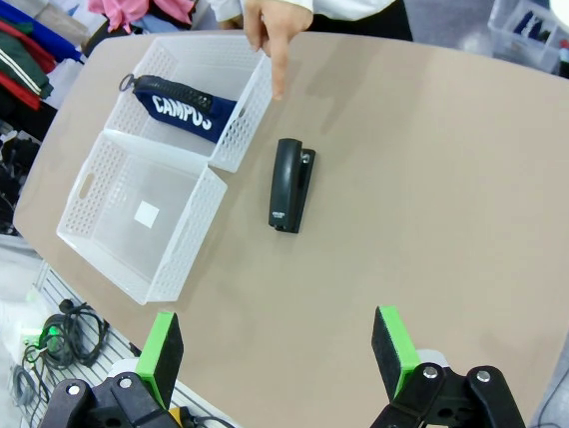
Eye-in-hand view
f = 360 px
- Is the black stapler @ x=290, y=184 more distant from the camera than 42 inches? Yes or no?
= no
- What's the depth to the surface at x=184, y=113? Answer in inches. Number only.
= 23.1
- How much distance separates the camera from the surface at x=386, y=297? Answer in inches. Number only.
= 16.0
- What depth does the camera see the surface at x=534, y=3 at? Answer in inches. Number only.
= 46.7
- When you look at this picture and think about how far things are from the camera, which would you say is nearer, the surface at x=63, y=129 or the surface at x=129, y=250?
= surface at x=129, y=250
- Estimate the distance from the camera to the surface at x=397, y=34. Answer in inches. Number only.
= 26.6
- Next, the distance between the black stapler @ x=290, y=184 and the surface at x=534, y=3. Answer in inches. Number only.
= 65.4
